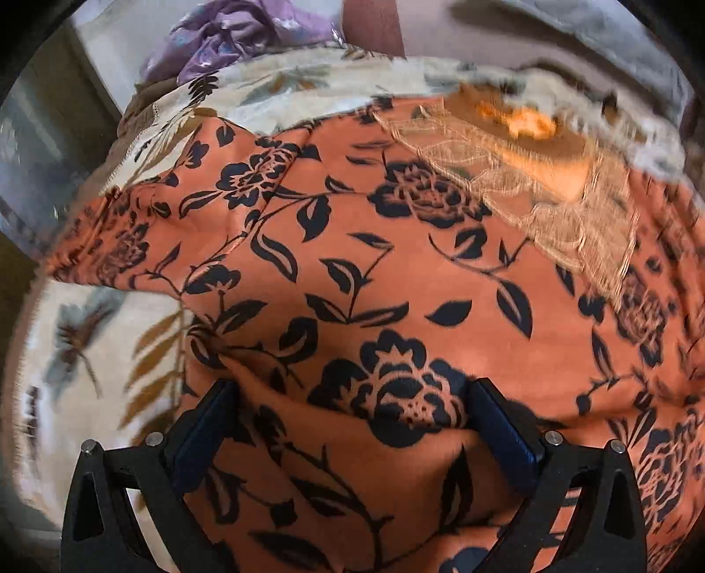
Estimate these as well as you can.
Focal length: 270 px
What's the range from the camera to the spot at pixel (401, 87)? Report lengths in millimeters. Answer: 243 mm from the camera.
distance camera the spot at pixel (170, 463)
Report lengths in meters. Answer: Around 0.054 m.
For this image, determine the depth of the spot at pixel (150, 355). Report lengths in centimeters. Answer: Estimated at 12.4 cm.
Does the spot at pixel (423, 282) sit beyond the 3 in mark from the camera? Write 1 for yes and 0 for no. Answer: 1
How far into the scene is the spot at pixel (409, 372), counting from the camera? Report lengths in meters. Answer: Looks like 0.109 m.
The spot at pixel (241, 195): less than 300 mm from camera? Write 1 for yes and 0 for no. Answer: 1
